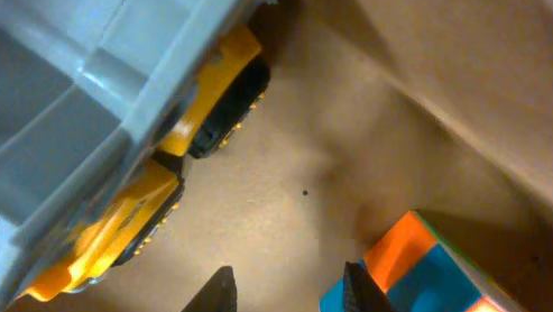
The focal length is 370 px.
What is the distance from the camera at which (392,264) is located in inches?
4.48

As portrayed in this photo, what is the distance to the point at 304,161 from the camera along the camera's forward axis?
124 millimetres

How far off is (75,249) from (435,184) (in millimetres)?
109

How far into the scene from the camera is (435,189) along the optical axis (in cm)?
12.5

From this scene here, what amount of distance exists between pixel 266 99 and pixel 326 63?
2.2 centimetres

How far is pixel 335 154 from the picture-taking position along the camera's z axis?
12.3 cm

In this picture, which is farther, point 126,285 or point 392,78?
point 126,285

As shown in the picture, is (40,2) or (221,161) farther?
(221,161)

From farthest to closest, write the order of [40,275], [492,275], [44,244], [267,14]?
[492,275]
[267,14]
[40,275]
[44,244]

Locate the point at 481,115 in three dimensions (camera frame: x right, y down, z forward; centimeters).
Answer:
(6.7, -1.3, 11.8)

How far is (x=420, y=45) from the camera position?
11.3 centimetres

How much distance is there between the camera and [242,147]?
0.123 meters

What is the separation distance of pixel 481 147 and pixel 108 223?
4.52 inches

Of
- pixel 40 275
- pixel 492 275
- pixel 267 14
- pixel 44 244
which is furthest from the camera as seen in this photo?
pixel 492 275

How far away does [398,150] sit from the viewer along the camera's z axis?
12.2 centimetres

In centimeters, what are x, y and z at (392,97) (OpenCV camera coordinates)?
(3.8, -1.9, 11.8)

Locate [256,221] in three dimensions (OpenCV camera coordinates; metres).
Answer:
(-0.007, 0.023, 0.130)

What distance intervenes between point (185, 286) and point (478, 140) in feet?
0.382

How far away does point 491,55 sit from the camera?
0.370 ft

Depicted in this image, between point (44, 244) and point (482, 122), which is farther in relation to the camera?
point (482, 122)

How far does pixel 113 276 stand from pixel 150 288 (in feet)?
0.048

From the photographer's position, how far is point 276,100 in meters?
0.119
